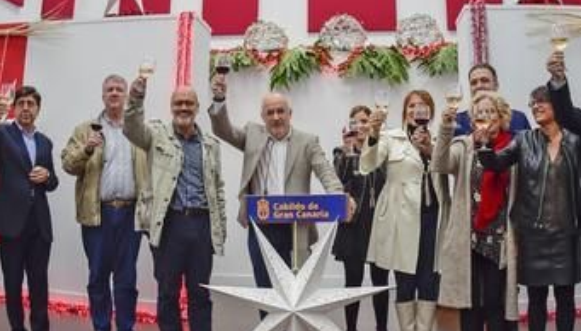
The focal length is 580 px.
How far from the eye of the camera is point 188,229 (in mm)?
3093

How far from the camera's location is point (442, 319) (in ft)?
13.7

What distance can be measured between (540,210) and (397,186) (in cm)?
73

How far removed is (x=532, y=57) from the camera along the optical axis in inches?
175

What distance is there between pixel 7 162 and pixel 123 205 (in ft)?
2.25

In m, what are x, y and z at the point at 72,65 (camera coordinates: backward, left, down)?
(-4.90, 1.79, -0.82)

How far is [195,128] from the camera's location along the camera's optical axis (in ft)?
10.4

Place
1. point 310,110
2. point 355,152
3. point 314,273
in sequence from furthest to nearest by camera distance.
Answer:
point 310,110 → point 355,152 → point 314,273

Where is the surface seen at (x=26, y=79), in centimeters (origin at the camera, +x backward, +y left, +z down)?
(-507, 222, -73)

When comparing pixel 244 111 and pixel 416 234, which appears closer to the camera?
pixel 416 234

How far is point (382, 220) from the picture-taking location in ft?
9.91

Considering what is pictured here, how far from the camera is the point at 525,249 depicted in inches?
102

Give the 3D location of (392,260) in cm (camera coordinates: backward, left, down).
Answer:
(-294, -53, 48)

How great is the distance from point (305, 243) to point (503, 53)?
2.65 m

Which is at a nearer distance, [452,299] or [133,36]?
[452,299]

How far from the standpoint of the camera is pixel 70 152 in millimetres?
3586

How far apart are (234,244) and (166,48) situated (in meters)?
1.93

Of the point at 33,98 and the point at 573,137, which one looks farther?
the point at 33,98

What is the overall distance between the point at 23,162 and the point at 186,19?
188cm

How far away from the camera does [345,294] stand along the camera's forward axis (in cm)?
256

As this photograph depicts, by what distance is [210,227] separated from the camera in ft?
10.4

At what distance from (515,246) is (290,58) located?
391 centimetres

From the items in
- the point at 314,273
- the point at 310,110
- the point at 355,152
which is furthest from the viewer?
the point at 310,110
